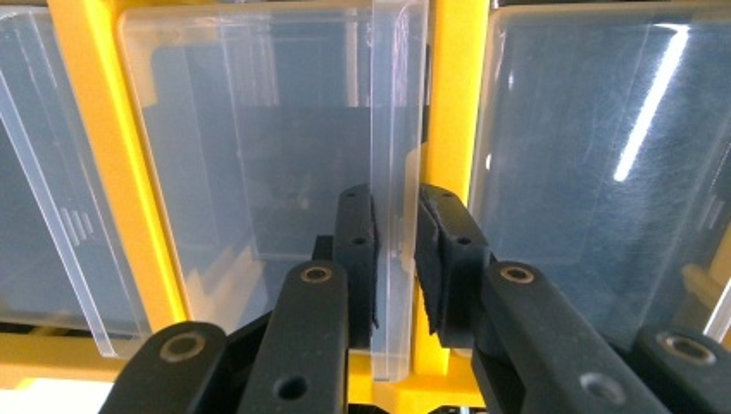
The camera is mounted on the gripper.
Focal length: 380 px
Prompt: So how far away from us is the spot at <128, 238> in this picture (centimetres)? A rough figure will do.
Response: 10 centimetres

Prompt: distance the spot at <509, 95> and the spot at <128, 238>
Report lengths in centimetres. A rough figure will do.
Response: 11 centimetres

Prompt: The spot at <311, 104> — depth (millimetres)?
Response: 92 millimetres

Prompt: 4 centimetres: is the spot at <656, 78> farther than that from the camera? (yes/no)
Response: yes

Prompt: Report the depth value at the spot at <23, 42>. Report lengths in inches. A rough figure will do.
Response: 3 inches

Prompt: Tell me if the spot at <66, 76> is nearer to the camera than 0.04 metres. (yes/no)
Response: no

